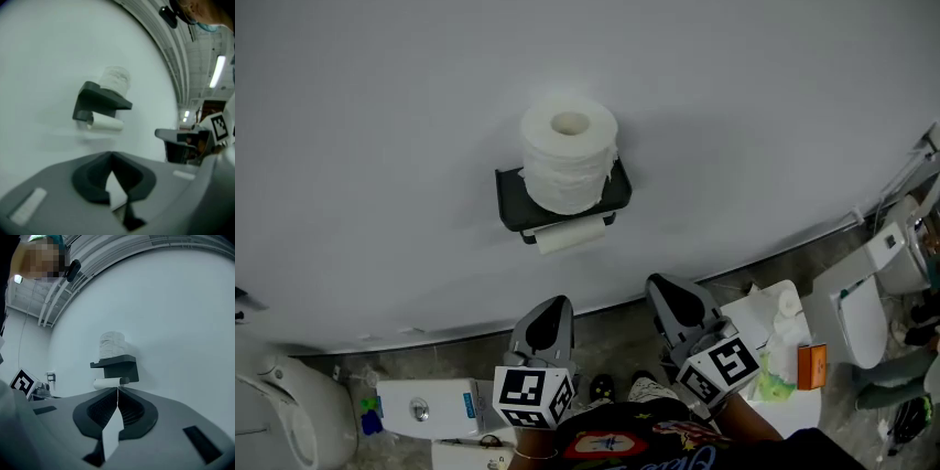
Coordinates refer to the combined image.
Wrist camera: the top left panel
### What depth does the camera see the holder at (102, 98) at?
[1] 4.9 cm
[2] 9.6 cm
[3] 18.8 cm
[3] 18.8 cm

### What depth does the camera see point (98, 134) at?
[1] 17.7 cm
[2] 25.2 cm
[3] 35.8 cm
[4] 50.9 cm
[2] 25.2 cm

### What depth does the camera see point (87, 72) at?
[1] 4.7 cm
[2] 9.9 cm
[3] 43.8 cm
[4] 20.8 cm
[4] 20.8 cm

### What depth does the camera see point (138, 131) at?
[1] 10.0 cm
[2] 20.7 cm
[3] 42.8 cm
[3] 42.8 cm

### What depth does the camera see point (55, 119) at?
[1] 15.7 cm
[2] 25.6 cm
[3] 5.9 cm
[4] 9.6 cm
[1] 15.7 cm

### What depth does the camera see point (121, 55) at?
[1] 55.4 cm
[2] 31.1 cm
[2] 31.1 cm

